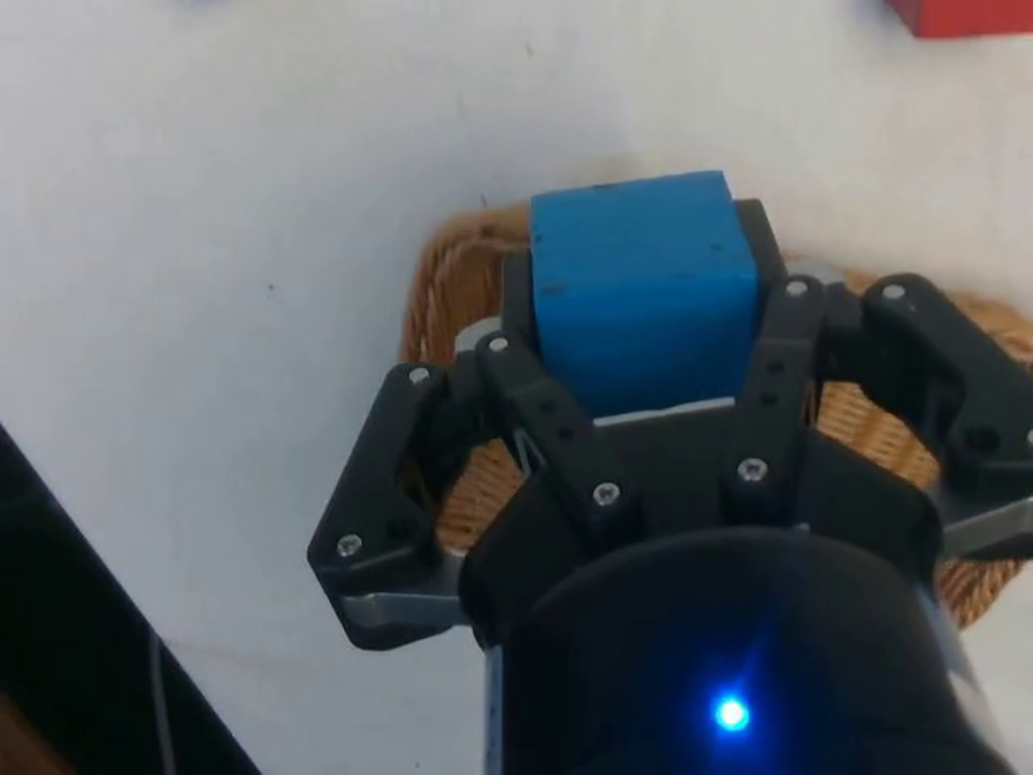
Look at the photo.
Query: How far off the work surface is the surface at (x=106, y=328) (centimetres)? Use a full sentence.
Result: Relative to the work surface, the height of the surface at (x=106, y=328) is 0.0 centimetres.
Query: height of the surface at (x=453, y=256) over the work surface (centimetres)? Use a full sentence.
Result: Measured up from the work surface, the surface at (x=453, y=256) is at 6.8 centimetres.
